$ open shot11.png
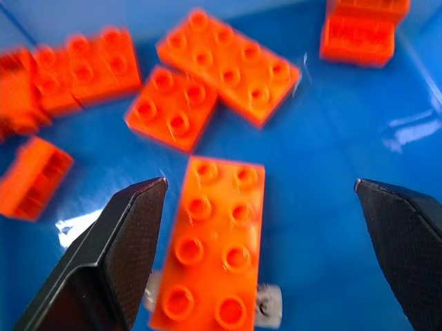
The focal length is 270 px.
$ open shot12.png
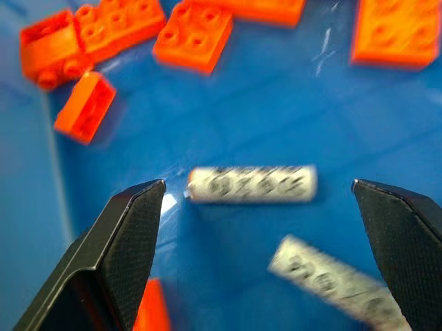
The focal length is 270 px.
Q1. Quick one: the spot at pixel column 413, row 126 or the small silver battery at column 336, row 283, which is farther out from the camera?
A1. the spot at pixel column 413, row 126

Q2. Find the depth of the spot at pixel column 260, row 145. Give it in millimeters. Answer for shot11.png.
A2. 133 mm

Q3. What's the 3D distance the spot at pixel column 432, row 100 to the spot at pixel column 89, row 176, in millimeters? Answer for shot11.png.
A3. 182 mm

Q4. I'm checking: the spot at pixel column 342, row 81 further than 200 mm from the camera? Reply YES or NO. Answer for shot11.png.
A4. NO

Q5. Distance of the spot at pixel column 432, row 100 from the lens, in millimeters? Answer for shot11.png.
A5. 145 mm

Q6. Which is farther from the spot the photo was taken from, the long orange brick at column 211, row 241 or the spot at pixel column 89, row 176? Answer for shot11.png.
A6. the spot at pixel column 89, row 176

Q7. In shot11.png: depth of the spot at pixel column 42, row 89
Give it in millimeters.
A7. 129 mm

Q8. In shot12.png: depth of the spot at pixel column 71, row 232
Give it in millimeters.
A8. 113 mm

